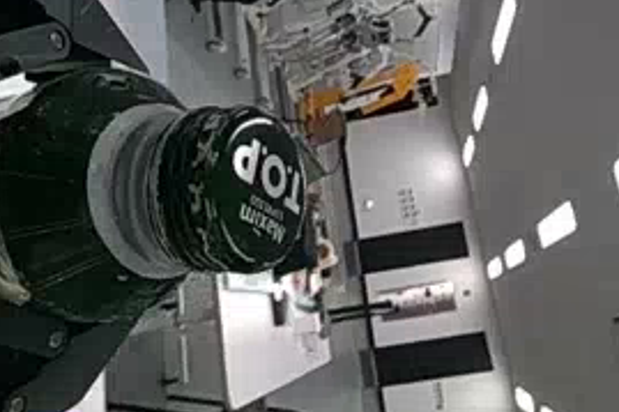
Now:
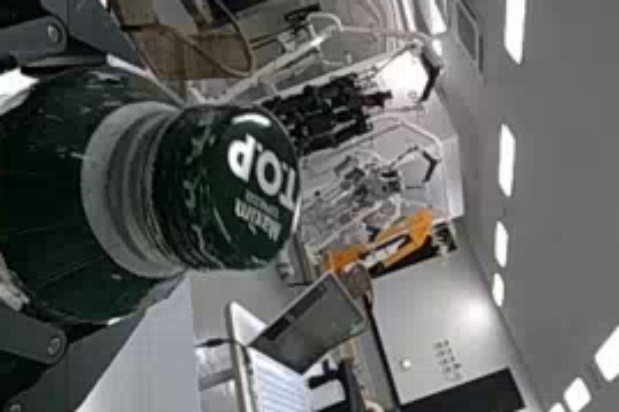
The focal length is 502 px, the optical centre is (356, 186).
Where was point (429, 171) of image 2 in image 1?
[421, 27]
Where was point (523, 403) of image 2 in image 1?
[467, 253]
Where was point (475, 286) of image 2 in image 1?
[447, 144]
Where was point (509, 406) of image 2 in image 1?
[455, 253]
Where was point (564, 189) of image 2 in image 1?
[550, 68]
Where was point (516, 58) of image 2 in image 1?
out of view
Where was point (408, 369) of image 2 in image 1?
[370, 209]
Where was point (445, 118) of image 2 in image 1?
out of view
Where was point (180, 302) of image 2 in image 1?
hidden
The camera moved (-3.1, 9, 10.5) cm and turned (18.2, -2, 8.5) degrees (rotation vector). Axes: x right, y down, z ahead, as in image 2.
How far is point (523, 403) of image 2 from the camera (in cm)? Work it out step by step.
Same point in image 1: (467, 253)
Lens distortion: small
Without the rotation = (467, 253) rotated by (-18.2, 2, -8.5) degrees = (519, 408)
Parallax in y = 408 - 403 = 5 px, too small to triangulate
Estimated depth ≈ 638.1 cm
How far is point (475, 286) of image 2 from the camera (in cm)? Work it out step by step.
Same point in image 1: (447, 144)
Lens distortion: small
Without the rotation = (447, 144) rotated by (-18.2, 2, -8.5) degrees = (472, 290)
Parallax in y = 290 - 286 = 4 px, too small to triangulate
Estimated depth ≈ 691.9 cm
